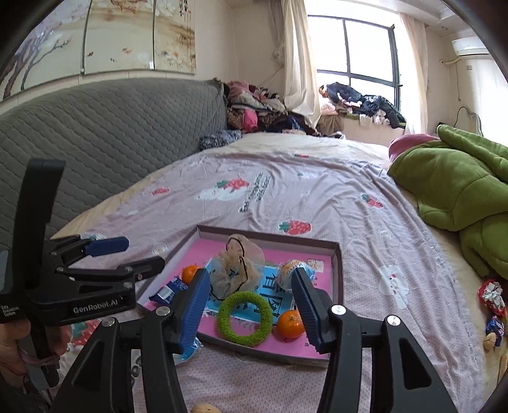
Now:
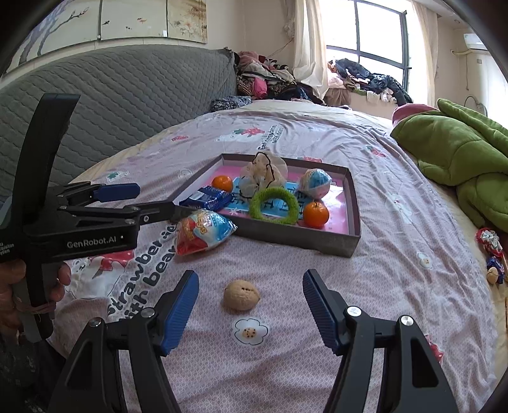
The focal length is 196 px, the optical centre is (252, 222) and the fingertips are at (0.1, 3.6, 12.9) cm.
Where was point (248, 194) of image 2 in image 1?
[218, 294]
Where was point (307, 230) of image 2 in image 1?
[277, 354]
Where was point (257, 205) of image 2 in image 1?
[225, 316]
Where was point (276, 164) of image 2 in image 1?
[250, 256]
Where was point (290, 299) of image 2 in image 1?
out of view
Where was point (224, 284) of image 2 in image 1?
[191, 402]
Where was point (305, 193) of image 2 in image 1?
[283, 290]
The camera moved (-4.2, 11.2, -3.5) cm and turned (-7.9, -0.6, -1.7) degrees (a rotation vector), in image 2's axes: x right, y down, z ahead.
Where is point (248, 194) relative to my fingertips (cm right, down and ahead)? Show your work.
Match in image 1: (218, 294)
Lens distortion: small
Without the rotation = (218, 294) rotated by (7.9, 0.6, 1.7) degrees = (220, 264)
Parallax in y = 264 - 194 = 70 px
Pixels from centre = 264 - 222 = 42 px
Depth = (focal length * move down - pixels from centre * move ahead) / parallax = (196 * 11.2 - 42 * (-3.5)) / 70 = (2195.2 - (-147)) / 70 = 2342.2 / 70 = 33.5 cm
Right of the camera = (x - centre x) * depth / focal length = (248 - 252) * 33.5 / 196 = -0.7 cm
Down from the camera = (y - centre y) * depth / focal length = (194 - 222) * 33.5 / 196 = -4.8 cm
Offset = (right, down, depth) - fingertips = (-0.7, -4.8, 33.5) - (0.1, 3.6, 12.9) = (-0.8, -8.4, 20.6) cm
Between the fingers? no
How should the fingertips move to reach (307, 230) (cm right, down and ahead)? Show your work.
Match in image 1: (277, 354)
Lens distortion: too large to triangulate
Depth ~ 23.3 cm
Right of the camera ~ 6.7 cm
Down from the camera ~ 0.9 cm
Offset = (right, down, depth) - fingertips = (6.7, 0.9, 23.3) - (0.1, 3.6, 12.9) = (6.6, -2.7, 10.4) cm
Between the fingers? no
